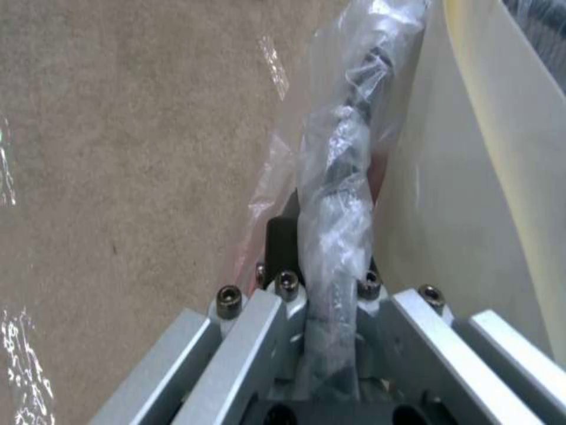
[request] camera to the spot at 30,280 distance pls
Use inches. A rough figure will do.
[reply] I'd estimate 16 in.
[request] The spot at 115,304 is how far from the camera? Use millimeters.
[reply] Somewhere near 427 mm.
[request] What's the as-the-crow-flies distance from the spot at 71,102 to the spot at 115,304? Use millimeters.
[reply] Just about 275 mm.
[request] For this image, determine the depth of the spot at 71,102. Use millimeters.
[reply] It's 487 mm away.
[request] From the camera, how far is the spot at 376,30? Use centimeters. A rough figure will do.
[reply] Looks like 13 cm.
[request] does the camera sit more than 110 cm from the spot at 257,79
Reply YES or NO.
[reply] NO
